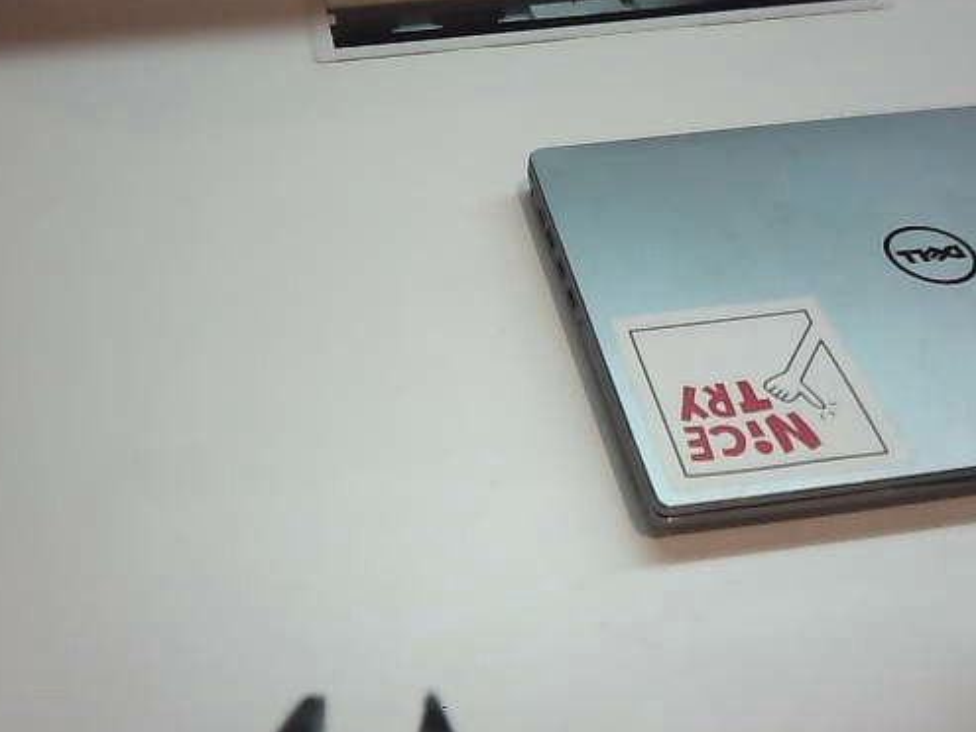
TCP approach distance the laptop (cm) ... 28
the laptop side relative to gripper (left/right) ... right
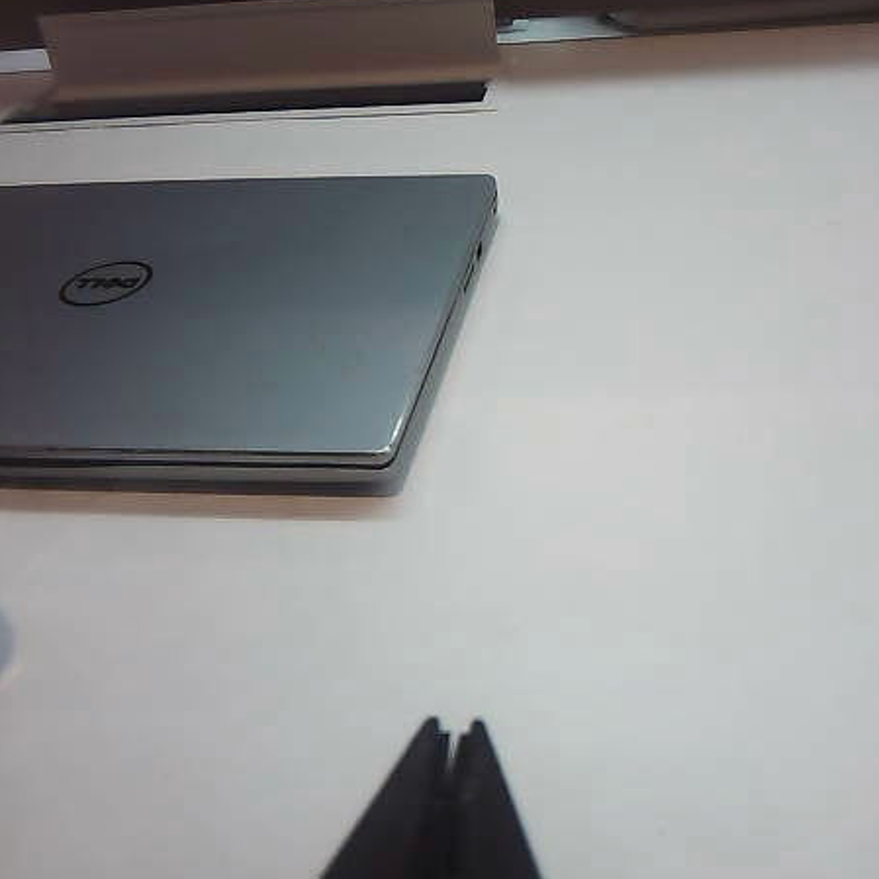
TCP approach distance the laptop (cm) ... 26
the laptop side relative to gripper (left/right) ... left
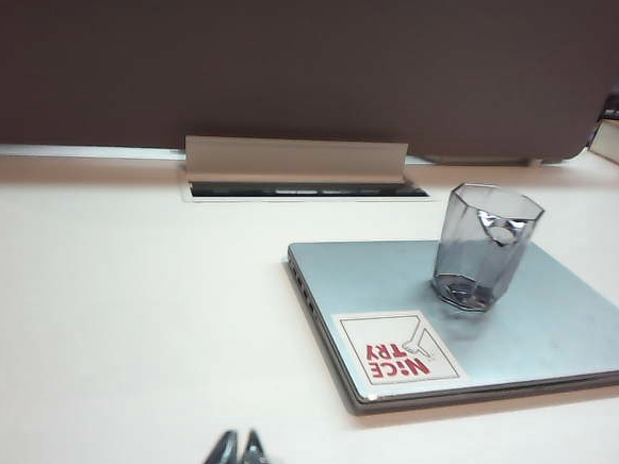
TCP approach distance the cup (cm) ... 31
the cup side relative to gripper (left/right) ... right
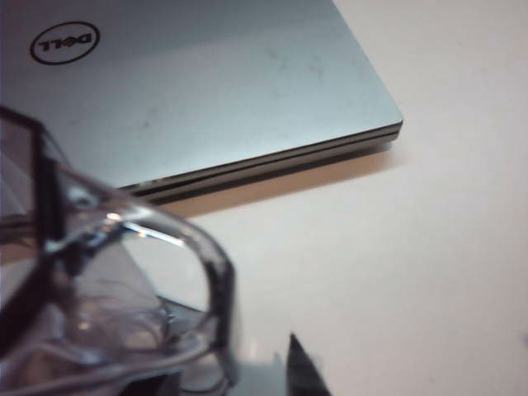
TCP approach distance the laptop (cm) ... 13
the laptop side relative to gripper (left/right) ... left
